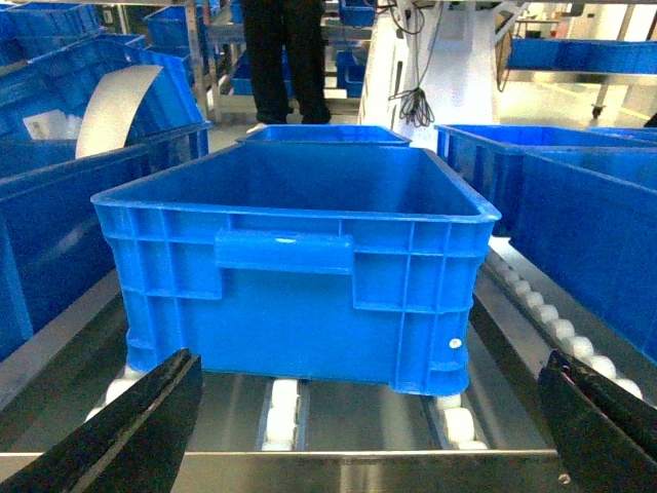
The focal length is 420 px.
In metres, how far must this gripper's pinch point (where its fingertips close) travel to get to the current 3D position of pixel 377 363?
0.26

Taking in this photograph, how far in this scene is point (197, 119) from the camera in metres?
1.00

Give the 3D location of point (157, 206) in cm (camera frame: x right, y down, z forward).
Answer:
(-13.1, -3.6, 30.4)

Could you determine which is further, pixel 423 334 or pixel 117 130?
pixel 117 130

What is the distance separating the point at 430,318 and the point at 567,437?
0.24 meters

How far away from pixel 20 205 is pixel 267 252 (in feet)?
0.87

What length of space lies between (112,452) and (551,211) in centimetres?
63.0

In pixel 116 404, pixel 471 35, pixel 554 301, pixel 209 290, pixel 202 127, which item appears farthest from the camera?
pixel 471 35

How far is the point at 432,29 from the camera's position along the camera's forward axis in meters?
1.35

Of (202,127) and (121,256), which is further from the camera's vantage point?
(202,127)

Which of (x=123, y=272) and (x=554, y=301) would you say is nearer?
(x=123, y=272)

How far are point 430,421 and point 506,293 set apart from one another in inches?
12.97

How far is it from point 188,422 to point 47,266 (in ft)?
1.39

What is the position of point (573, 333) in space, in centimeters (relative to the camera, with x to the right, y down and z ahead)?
(27.4, 9.0, 47.8)

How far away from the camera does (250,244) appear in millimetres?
298

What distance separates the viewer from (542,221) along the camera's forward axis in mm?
616

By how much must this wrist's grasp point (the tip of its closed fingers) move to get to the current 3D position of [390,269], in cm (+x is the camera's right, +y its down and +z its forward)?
(3.2, -1.2, 21.2)

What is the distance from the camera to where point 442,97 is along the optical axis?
55.41 inches

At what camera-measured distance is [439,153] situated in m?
1.08

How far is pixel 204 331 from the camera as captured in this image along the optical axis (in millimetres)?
352

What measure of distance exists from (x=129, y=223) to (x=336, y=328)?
179 millimetres

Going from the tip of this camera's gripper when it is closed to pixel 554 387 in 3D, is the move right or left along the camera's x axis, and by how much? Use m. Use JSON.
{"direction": "right", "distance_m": 0.043}

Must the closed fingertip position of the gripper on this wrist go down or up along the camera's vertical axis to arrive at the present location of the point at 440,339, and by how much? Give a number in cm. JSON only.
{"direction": "down", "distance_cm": 4.5}

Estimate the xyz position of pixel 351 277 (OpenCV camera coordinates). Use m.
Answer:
(0.011, 0.016, 0.312)

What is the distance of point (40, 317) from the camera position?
41.8 centimetres

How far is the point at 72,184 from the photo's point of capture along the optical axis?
0.47m

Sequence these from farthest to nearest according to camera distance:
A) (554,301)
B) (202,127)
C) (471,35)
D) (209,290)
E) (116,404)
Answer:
(471,35)
(202,127)
(554,301)
(209,290)
(116,404)
